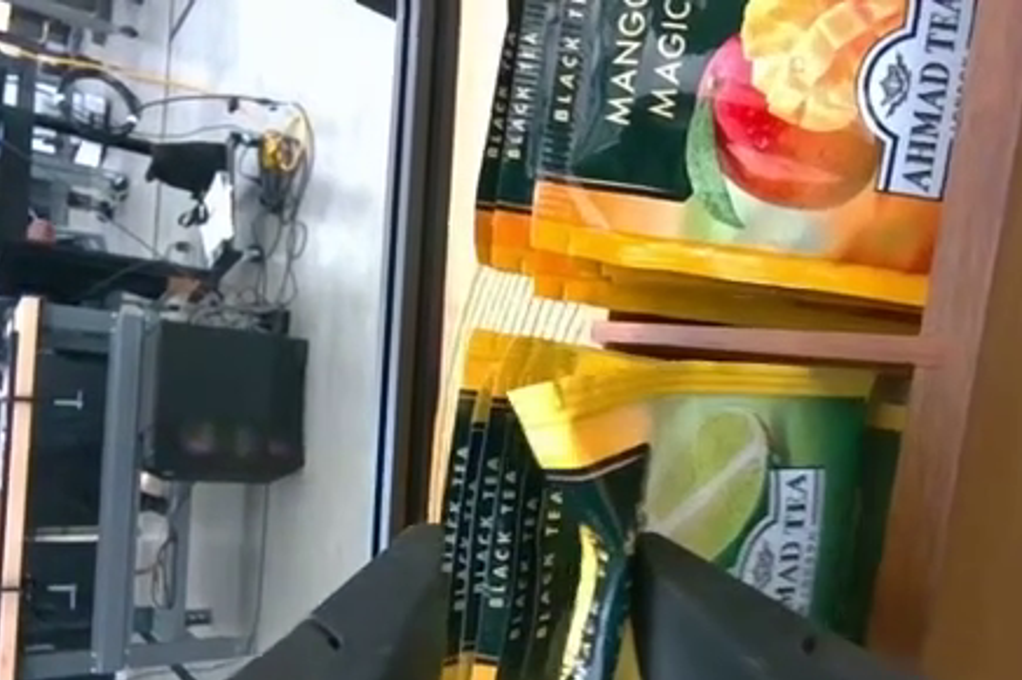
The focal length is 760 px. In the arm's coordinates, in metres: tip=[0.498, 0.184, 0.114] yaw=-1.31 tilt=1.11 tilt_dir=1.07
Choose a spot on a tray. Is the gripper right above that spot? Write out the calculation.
Tray: at (997, 350)
Spot straight below the gripper: (593, 566)
Error right in the picture ~ 0.047 m
Error up in the picture ~ 0.027 m
Picture right, in the arm's axes = (cos(yaw), sin(yaw)) = (cos(-1.31), sin(-1.31)) = (0.258, -0.966)
Picture up, in the arm's axes = (-sin(yaw), cos(yaw)) = (0.966, 0.258)
Move = error right * picture right + error up * picture up = 0.047 * (0.258, -0.966) + 0.027 * (0.966, 0.258) = (0.038, -0.038) m
Target = tip + move = (0.498, 0.184) + (0.038, -0.038) = (0.536, 0.146) m
Length of the move = sqrt(0.038**2 + (-0.038)**2) = 0.054 m
Lined up (within 0.02 m)? 0.054 >= 0.02, so no
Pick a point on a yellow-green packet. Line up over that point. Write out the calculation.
Yellow-green packet: at (594, 601)
Spot straight below the gripper: (593, 566)
Error right in the picture ~ 0.006 m
Error up in the picture ~ -0.006 m
Picture right, in the arm's axes = (cos(yaw), sin(yaw)) = (cos(-1.31), sin(-1.31)) = (0.258, -0.966)
Picture up, in the arm's axes = (-sin(yaw), cos(yaw)) = (0.966, 0.258)
Move = error right * picture right + error up * picture up = 0.006 * (0.258, -0.966) + (-0.006) * (0.966, 0.258) = (-0.004, -0.007) m
Target = tip + move = (0.498, 0.184) + (-0.004, -0.007) = (0.494, 0.177) m
Length of the move = sqrt((-0.004)**2 + (-0.007)**2) = 0.008 m
Already lined up (within 0.02 m)? 0.008 < 0.02, so yes
